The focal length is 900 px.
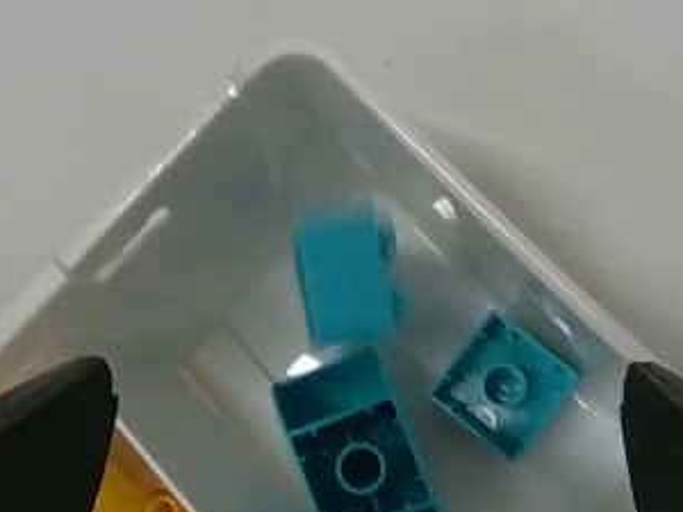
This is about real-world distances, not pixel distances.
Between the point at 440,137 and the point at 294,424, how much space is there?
4.16 inches

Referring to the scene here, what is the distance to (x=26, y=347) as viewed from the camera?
0.723ft

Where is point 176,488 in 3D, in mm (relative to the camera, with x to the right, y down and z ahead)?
(-41, 57, 223)

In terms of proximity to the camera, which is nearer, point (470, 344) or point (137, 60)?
point (470, 344)

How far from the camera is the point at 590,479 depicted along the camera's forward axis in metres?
0.258

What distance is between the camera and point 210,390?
291 millimetres

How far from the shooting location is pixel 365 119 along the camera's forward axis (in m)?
0.208

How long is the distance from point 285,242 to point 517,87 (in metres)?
0.089

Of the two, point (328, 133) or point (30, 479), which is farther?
point (328, 133)

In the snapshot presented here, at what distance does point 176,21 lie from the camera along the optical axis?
0.321m

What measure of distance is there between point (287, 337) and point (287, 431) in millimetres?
54

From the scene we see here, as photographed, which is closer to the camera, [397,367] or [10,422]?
[10,422]

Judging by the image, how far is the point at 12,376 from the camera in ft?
0.740

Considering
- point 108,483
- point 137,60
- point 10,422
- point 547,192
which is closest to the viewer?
point 10,422

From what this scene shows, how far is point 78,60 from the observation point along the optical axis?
12.96 inches

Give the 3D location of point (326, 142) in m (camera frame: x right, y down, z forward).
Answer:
(-0.004, -0.031, 0.246)

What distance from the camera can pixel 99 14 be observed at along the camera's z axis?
1.083 ft

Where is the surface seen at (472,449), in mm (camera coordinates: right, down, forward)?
(40, 59, 269)

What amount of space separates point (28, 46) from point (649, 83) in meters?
0.221

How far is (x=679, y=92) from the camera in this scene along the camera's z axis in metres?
0.269

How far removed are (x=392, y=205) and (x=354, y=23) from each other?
0.215 ft

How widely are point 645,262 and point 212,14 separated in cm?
17.0

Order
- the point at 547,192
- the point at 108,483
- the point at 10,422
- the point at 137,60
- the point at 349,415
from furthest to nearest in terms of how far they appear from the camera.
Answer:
the point at 137,60, the point at 547,192, the point at 108,483, the point at 349,415, the point at 10,422
